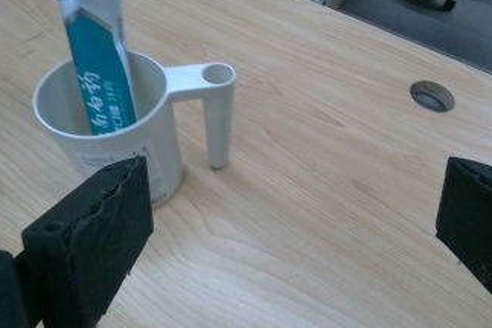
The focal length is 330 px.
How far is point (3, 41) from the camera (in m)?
0.36
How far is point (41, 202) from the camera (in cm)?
26.0
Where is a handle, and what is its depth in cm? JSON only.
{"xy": [215, 112], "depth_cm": 22.0}
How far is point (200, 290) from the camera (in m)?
0.22
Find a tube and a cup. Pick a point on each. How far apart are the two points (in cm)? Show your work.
Tube: pixel (98, 51), depth ≈ 18.6 cm
Cup: pixel (163, 159), depth ≈ 22.3 cm
Difference across the image ≈ 6.7 cm
Depth difference = 22.3 − 18.6 = 3.7 cm
Total distance = √(difference across the image² + depth difference²) = √(6.7² + 3.7²) = 7.7 cm
